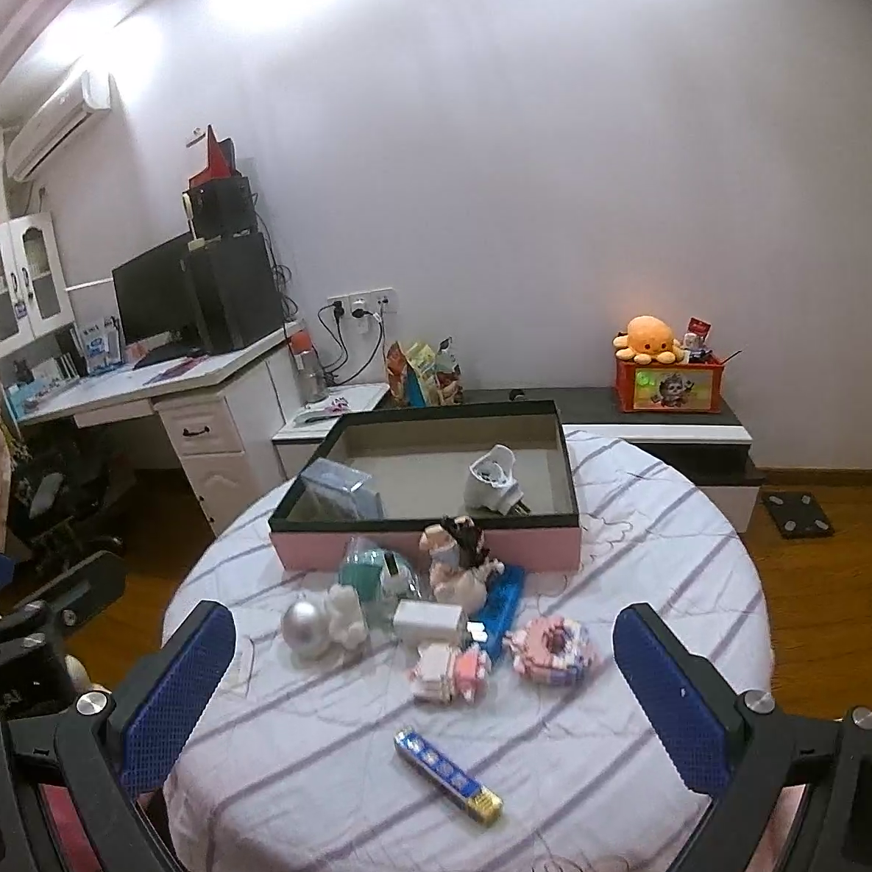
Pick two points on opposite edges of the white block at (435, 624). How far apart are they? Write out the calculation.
Physical size ≈ 5.6 cm
Opposite edges: (391, 622), (467, 627)
Size in pixels = √((467 − 391)² + (627 − 622)²) = 76 px
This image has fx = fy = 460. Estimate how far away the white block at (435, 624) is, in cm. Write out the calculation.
Distance = focal length × physical size ÷ size in pixels = 460 × 5.6 ÷ 76 = 33.9 cm
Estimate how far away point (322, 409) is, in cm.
150.9
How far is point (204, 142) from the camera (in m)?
1.04
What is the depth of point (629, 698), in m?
0.26
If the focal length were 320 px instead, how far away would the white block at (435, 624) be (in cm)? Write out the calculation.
Distance = focal length × physical size ÷ size in pixels = 320 × 5.6 ÷ 76 = 23.6 cm
